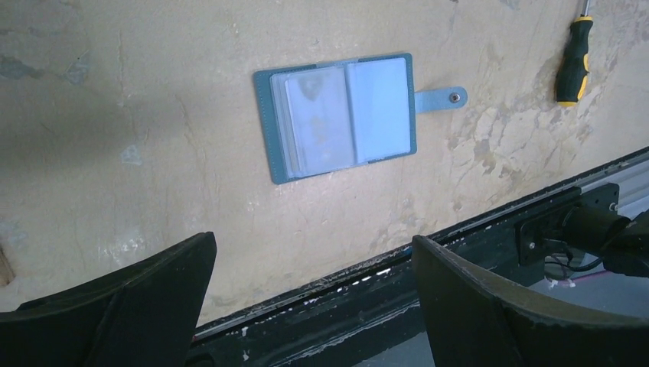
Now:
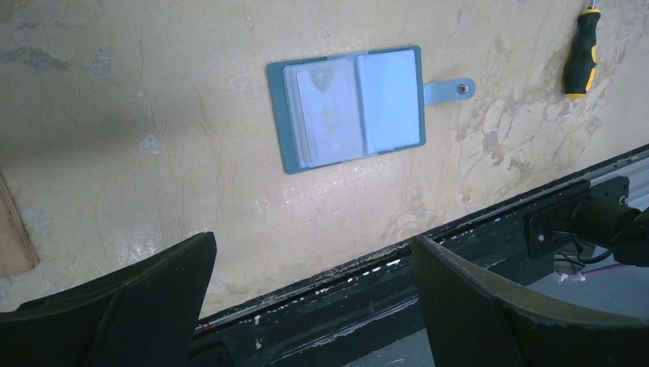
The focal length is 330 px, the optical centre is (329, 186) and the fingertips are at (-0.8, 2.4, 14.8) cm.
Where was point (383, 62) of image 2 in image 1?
[374, 70]
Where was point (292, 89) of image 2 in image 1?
[280, 97]
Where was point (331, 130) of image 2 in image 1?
[320, 139]
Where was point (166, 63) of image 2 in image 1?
[148, 72]
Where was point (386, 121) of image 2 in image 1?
[376, 130]
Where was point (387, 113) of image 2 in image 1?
[378, 122]
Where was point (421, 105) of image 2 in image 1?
[412, 113]
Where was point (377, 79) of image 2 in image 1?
[367, 88]
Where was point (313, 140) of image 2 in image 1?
[302, 149]
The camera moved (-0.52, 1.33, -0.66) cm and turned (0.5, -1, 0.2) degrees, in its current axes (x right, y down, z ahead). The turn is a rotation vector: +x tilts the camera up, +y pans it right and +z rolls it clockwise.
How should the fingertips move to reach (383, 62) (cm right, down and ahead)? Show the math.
In image 1: (374, 70)
Lens distortion: small
Without the rotation = (374, 70) rotated by (-0.5, 1, -0.2) degrees = (379, 73)
Shift in y = 73 - 62 = 11 px
Pixels from centre = 73 - 186 = -113 px
Depth = (focal length * move down - pixels from centre * move ahead) / shift = (330 * 1.33 - (-113) * (-0.66)) / 11 = (438.9 - 74.58) / 11 = 364.32 / 11 = 33.1 cm
Right of the camera = (x - centre x) * depth / focal length = (383 - 329) * 33.1 / 330 = 5.4 cm
Down from the camera = (y - centre y) * depth / focal length = (62 - 186) * 33.1 / 330 = -12.4 cm
From the fingertips = (right, down, depth) - fingertips = (5.4, -12.4, 33.1) - (-0.8, 2.4, 14.8) = (6.2, -14.8, 18.3) cm
If I closed now, would that point be between the fingertips? no
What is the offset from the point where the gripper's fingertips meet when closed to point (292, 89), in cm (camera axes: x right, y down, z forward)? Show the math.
In image 1: (280, 97)
Lens distortion: small, but the parallax is too slight for a reliable depth
Depth by eye: about 30.2 cm
Right of the camera = (x - centre x) * depth / focal length = (292 - 329) * 30.2 / 330 = -3.4 cm
Down from the camera = (y - centre y) * depth / focal length = (89 - 186) * 30.2 / 330 = -8.9 cm
From the fingertips = (right, down, depth) - fingertips = (-3.4, -8.9, 30.2) - (-0.8, 2.4, 14.8) = (-2.6, -11.3, 15.4) cm
If I closed now, would that point be between the fingertips? no
